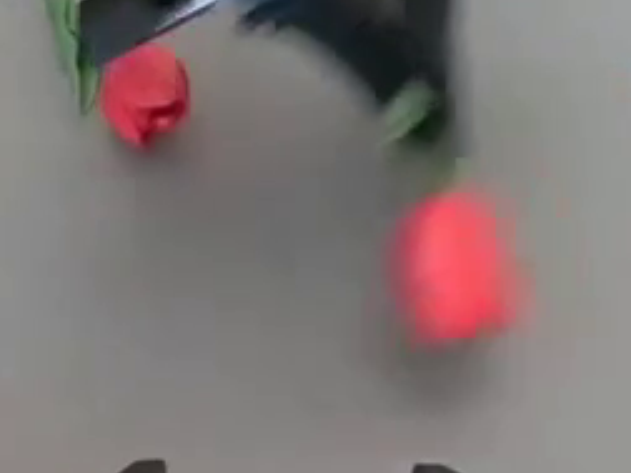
From the image, the width of the red tulip bloom located at (456, 284) is estimated at 31 mm.
